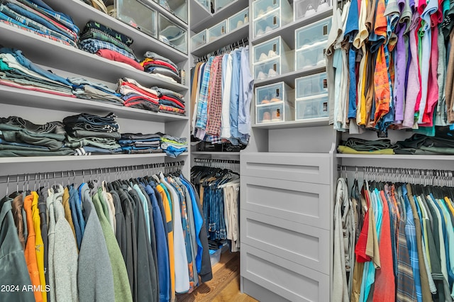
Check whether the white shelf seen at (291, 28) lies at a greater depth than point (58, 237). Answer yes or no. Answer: yes
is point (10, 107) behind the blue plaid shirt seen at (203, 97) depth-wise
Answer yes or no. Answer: no
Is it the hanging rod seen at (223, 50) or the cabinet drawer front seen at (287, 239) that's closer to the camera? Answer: cabinet drawer front
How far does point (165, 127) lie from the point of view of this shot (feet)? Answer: 6.9
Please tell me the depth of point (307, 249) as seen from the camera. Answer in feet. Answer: 4.8
